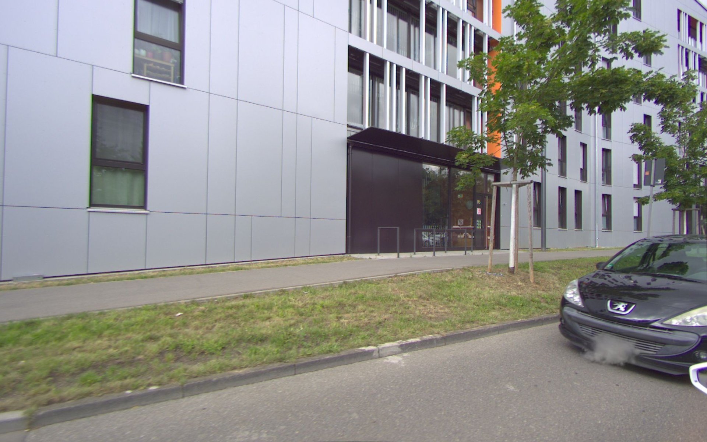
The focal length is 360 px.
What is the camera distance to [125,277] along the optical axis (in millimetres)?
7138

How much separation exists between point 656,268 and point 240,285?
6.59 meters

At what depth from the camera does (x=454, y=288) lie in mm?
6605

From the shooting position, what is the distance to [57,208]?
6.92 meters

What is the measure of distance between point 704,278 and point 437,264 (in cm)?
485

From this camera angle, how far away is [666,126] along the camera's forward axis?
1450 cm

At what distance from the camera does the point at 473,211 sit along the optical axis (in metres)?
15.6

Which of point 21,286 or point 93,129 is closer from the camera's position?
point 21,286

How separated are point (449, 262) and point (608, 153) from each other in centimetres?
2091

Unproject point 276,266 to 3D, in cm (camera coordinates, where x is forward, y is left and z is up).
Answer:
(818, 180, -94)

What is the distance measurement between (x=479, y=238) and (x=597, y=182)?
503 inches

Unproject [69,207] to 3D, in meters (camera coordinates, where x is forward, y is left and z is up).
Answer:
(7.07, 5.61, 0.30)

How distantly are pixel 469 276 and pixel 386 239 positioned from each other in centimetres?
504

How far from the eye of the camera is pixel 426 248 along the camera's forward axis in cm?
1360

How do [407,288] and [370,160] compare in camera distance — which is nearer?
[407,288]

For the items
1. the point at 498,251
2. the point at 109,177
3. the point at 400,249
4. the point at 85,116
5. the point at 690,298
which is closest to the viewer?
the point at 690,298

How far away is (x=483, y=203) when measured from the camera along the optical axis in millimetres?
15777

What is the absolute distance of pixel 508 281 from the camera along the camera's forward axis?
739 cm

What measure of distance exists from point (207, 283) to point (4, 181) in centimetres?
408

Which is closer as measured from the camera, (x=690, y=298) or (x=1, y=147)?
(x=690, y=298)

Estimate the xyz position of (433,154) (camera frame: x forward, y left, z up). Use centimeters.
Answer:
(1359, -290, 247)

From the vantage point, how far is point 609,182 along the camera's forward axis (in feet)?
77.1

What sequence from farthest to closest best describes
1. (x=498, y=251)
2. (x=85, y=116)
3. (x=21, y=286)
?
(x=498, y=251) > (x=85, y=116) > (x=21, y=286)
